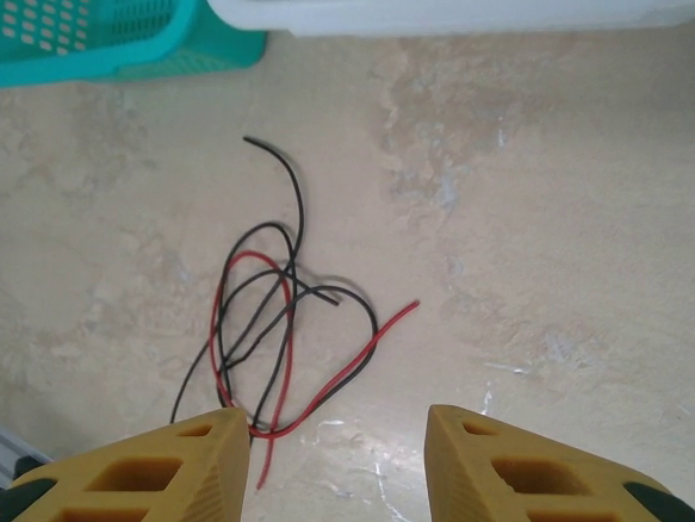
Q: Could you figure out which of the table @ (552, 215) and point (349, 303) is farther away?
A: Point (349, 303)
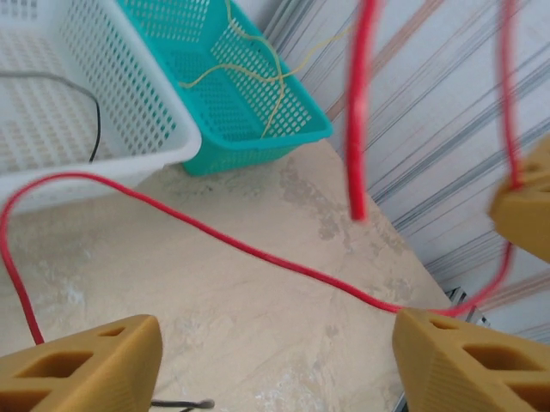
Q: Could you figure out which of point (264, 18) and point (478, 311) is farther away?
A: Point (264, 18)
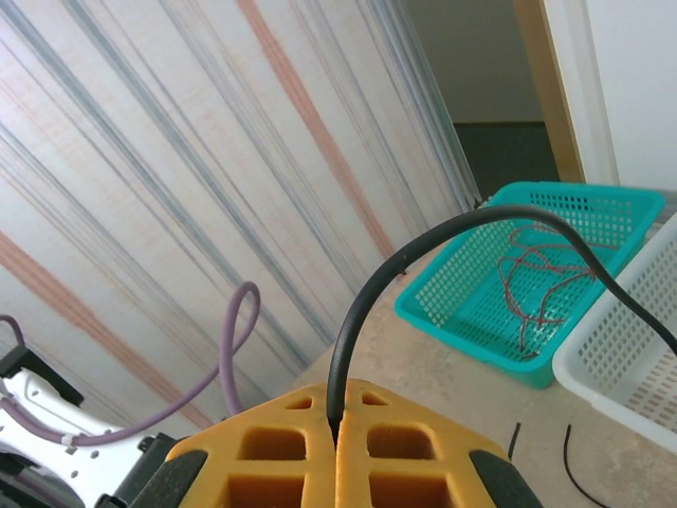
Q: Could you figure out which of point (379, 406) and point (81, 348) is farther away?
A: Point (81, 348)
